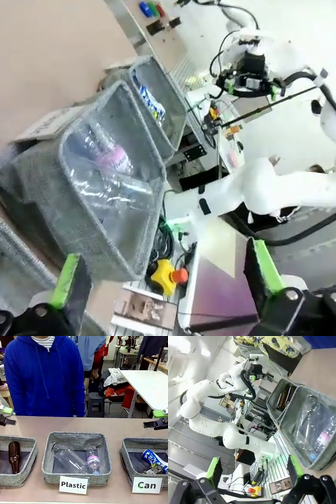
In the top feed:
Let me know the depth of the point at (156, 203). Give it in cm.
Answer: That's 51.7 cm.
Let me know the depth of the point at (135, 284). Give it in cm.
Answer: The camera is 72.3 cm from the point at (135, 284).
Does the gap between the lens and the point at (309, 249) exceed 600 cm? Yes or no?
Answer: no
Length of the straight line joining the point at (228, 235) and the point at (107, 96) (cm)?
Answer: I'd say 97.0 cm.
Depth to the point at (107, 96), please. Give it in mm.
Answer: Roughly 421 mm.
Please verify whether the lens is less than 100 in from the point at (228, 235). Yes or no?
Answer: yes
